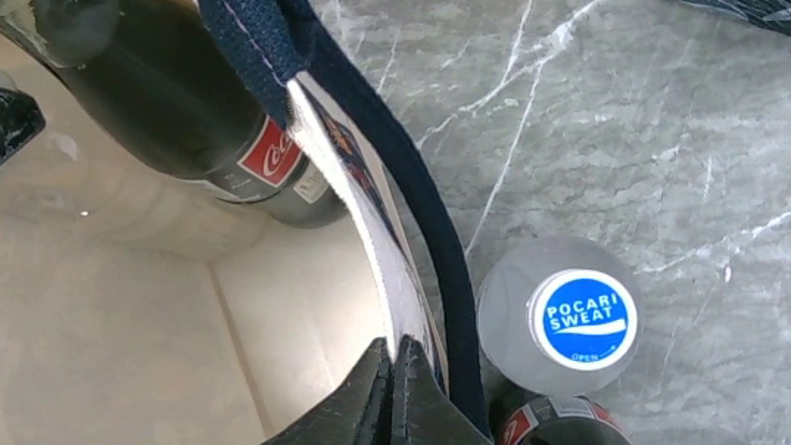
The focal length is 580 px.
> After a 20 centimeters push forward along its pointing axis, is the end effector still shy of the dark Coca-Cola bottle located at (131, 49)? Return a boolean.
False
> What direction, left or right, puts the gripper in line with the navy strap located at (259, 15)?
left
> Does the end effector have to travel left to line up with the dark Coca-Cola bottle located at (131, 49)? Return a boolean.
True
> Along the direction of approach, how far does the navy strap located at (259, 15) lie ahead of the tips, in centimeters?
3.9
